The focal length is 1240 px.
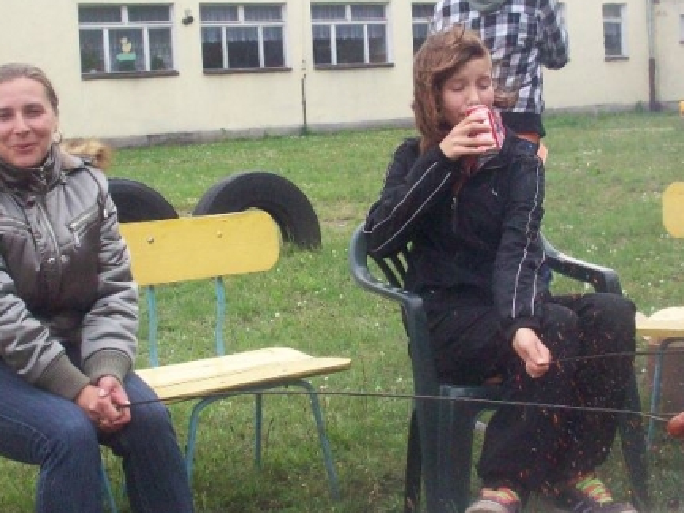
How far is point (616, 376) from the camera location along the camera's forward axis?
3.23 m

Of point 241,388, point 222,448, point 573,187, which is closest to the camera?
point 241,388

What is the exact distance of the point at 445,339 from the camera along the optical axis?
10.4 ft

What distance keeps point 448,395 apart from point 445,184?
0.54 m

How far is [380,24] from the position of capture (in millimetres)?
25124

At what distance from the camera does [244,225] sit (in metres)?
4.26

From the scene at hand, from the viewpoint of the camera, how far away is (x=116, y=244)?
133 inches

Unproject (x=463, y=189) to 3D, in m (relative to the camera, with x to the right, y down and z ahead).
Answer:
(0.32, -0.18, 3.23)

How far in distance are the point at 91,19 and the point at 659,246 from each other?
1617 centimetres

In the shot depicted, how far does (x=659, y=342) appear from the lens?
421 centimetres

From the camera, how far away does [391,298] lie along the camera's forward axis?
3.24 m

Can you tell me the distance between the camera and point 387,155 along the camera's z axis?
15.9 m

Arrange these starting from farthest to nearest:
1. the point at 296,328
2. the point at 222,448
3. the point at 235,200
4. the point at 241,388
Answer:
1. the point at 235,200
2. the point at 296,328
3. the point at 222,448
4. the point at 241,388

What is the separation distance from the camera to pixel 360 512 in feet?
12.2

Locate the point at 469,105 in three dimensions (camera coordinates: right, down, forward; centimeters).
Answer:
(33, -39, 322)

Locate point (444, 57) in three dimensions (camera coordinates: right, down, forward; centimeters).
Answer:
(26, -51, 319)

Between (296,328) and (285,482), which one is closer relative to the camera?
(285,482)

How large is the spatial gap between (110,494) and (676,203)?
2.30 meters

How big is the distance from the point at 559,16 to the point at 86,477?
2768mm

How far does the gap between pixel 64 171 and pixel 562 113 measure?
79.9 ft

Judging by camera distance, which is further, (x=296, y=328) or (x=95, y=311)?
(x=296, y=328)

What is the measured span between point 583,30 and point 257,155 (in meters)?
11.7

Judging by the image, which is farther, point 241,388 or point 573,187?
point 573,187
